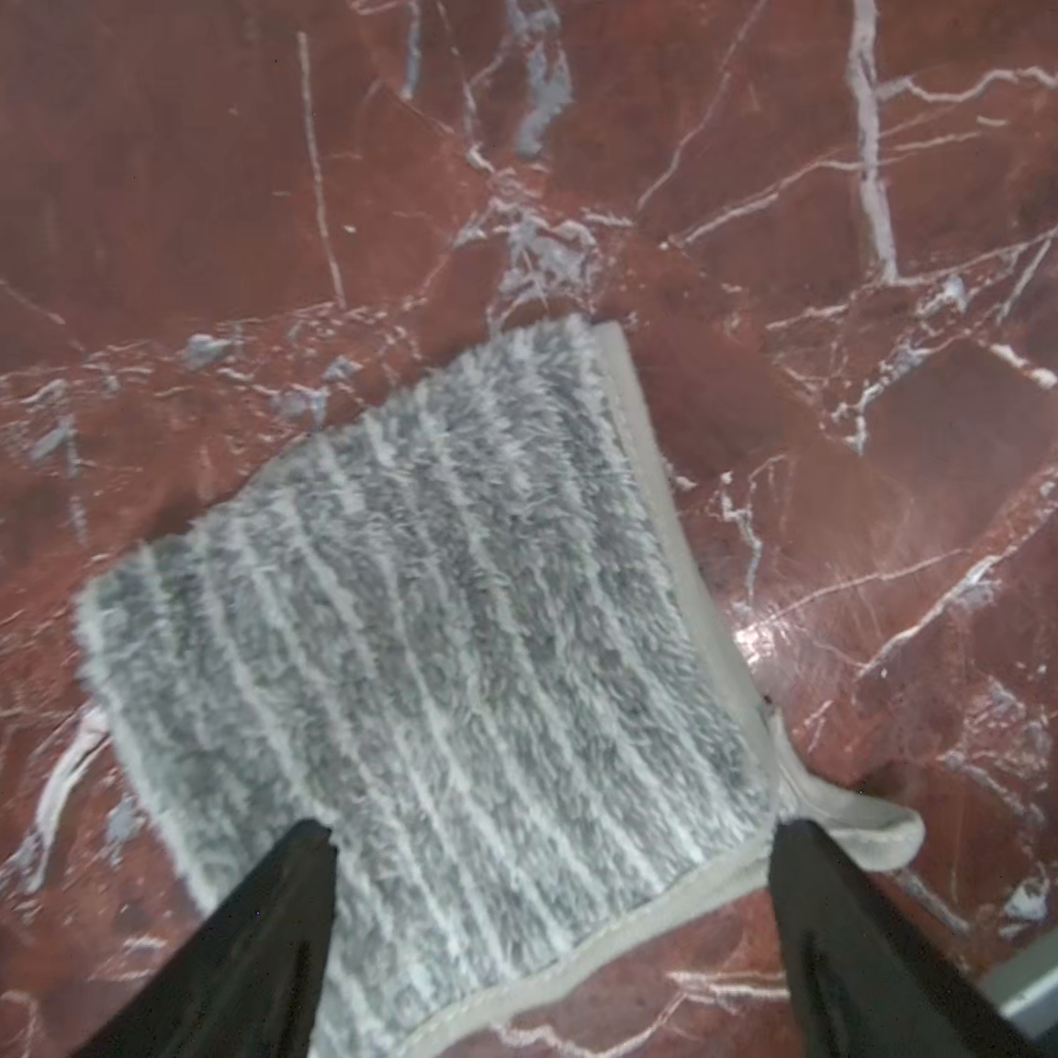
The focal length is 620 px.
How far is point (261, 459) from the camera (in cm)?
15.1
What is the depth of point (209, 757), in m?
0.14
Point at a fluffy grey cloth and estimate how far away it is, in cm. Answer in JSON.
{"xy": [409, 650], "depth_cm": 14.1}
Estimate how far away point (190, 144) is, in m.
0.15
